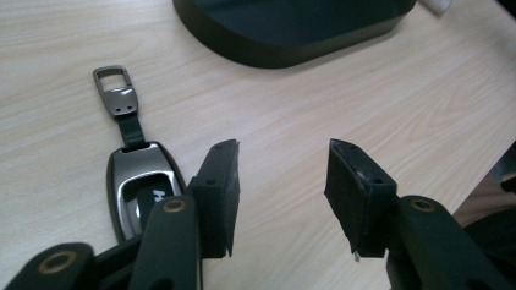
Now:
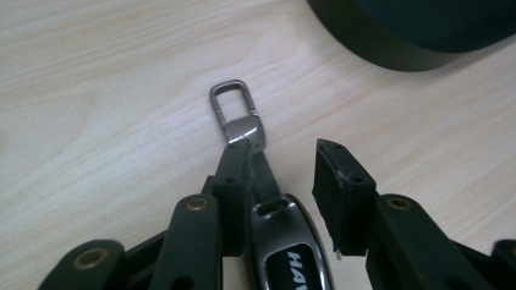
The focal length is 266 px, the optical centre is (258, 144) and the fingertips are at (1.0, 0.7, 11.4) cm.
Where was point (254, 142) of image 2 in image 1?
[127, 105]
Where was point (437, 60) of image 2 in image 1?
[286, 60]
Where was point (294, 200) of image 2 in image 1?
[156, 143]
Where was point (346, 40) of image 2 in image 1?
[211, 44]
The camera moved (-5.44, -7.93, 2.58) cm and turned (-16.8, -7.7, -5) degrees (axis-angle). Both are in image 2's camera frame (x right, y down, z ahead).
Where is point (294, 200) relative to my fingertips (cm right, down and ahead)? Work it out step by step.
Match in image 1: (156, 143)
Lens distortion: small
With the camera's turn undone = (156, 143) rotated by (16.8, 7.7, 5) degrees = (195, 57)
Shift in y = 57 − 200 = -143 px
Pixels from centre = 57 − 144 = -87 px
Depth = (focal length × move down − pixels from centre × move ahead) / shift = (266 × (-7.93) − (-87) × 2.58) / (-143) = (-2109.38 − (-224.46)) / (-143) = -1884.92 / (-143) = 13.2 cm
Right of the camera = (x − centre x) × depth / focal length = (294 − 258) × 13.2 / 266 = 1.8 cm
Down from the camera = (y − centre y) × depth / focal length = (200 − 144) × 13.2 / 266 = 2.8 cm
From the fingertips = (right, down, depth) − fingertips = (1.8, 2.8, 13.2) − (1.0, 0.7, 11.4) = (0.8, 2.1, 1.8) cm
Between the fingers? no
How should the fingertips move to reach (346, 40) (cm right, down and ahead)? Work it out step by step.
Match in image 1: (211, 44)
Lens distortion: small
With the camera's turn undone = (211, 44) rotated by (16.8, 7.7, 5) degrees = (256, -60)
Shift in y = -60 − 40 = -100 px
Pixels from centre = -60 − 144 = -204 px
Depth = (focal length × move down − pixels from centre × move ahead) / shift = (266 × (-7.93) − (-204) × 2.58) / (-100) = (-2109.38 − (-526.32)) / (-100) = -1583.06 / (-100) = 15.8 cm
Right of the camera = (x − centre x) × depth / focal length = (346 − 258) × 15.8 / 266 = 5.2 cm
Down from the camera = (y − centre y) × depth / focal length = (40 − 144) × 15.8 / 266 = -6.2 cm
From the fingertips = (right, down, depth) − fingertips = (5.2, -6.2, 15.8) − (1.0, 0.7, 11.4) = (4.2, -6.9, 4.4) cm
Between the fingers? no
